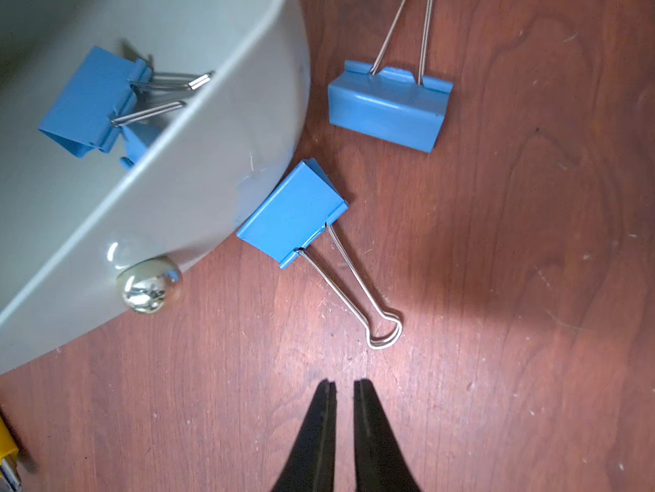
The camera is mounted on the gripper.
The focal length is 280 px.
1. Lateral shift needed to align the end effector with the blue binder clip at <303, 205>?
2.3 centimetres to the left
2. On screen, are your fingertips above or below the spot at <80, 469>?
above
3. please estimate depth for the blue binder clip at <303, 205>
13.9 centimetres
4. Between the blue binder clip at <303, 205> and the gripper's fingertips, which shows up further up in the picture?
the blue binder clip at <303, 205>
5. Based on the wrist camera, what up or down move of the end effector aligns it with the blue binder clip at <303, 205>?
4.0 centimetres up
